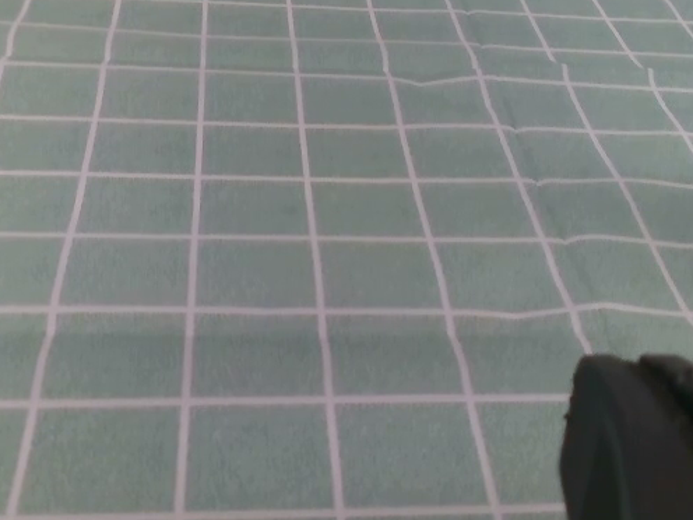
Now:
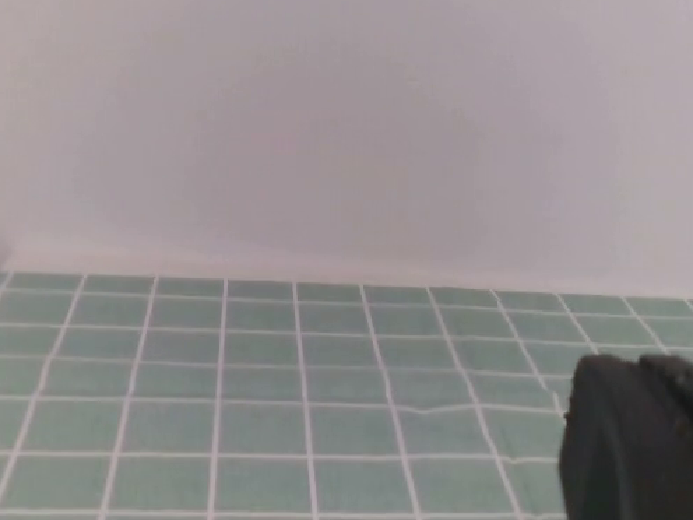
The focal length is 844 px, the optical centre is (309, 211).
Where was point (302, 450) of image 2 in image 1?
[293, 119]
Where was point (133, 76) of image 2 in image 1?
out of view
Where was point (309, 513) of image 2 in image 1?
[300, 177]
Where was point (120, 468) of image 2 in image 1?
[100, 134]
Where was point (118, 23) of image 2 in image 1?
out of view
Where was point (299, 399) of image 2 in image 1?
[290, 70]
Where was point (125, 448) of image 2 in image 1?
[104, 114]
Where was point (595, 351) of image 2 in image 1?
[611, 25]
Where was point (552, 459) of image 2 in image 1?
[557, 128]
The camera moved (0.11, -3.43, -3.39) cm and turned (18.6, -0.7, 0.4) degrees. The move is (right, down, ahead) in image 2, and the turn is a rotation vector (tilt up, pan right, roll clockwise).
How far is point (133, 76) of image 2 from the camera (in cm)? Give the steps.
In image 1: out of view, so can't triangulate
Depth ~ 53.9 cm
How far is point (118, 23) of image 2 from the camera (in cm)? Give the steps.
In image 1: out of view, so can't triangulate
Depth ~ 52.2 cm
